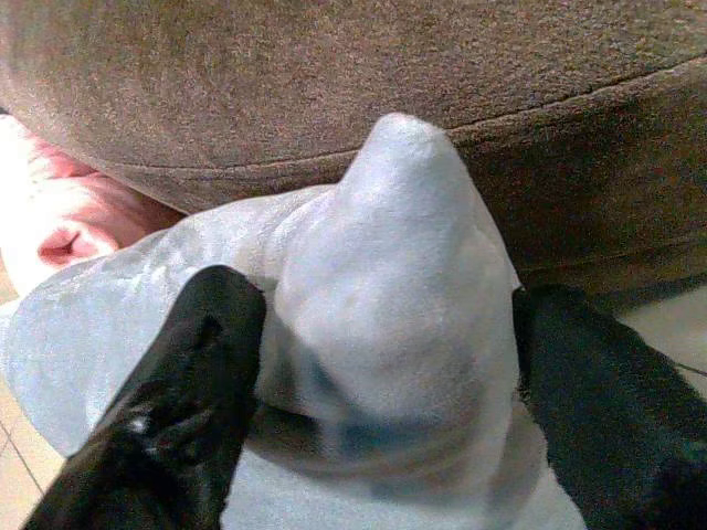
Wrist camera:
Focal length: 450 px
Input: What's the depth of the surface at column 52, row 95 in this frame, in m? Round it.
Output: 0.21 m
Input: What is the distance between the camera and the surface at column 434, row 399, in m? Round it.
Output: 0.08 m
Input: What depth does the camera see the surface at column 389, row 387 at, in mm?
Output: 75 mm
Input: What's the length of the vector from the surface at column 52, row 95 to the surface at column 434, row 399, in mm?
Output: 225 mm
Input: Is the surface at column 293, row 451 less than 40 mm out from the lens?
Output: no
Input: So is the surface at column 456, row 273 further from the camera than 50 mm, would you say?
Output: yes
